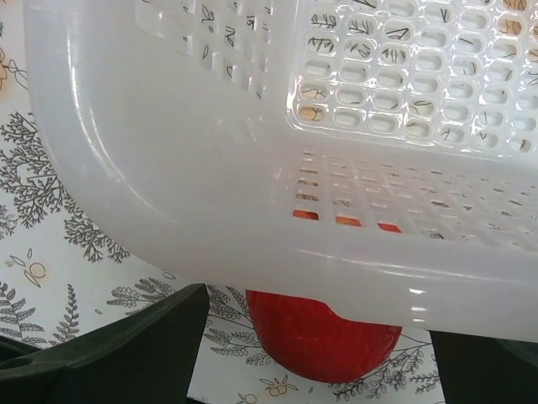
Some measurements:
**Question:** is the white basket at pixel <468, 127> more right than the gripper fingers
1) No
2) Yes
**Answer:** 2

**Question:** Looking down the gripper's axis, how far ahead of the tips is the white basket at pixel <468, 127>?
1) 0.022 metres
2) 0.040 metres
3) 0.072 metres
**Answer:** 3

